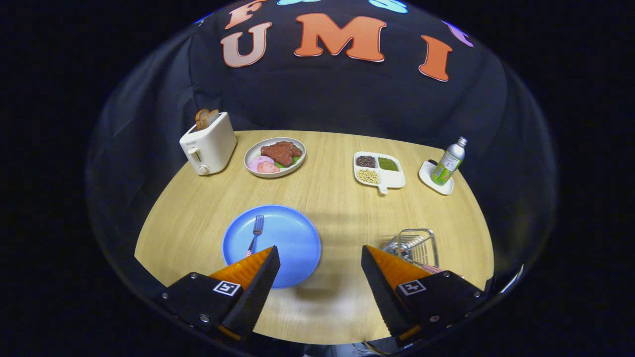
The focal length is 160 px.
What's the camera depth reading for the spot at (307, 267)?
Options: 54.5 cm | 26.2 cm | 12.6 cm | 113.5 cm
26.2 cm

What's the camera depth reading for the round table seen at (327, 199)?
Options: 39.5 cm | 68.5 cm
39.5 cm

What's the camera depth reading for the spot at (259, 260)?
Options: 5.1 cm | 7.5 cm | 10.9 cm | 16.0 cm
10.9 cm

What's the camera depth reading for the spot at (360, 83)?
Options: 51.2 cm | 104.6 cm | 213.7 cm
51.2 cm

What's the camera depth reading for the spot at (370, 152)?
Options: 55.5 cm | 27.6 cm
55.5 cm

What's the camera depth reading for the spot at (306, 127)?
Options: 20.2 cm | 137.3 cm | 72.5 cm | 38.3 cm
72.5 cm

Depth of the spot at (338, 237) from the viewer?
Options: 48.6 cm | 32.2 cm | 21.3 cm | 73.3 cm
32.2 cm

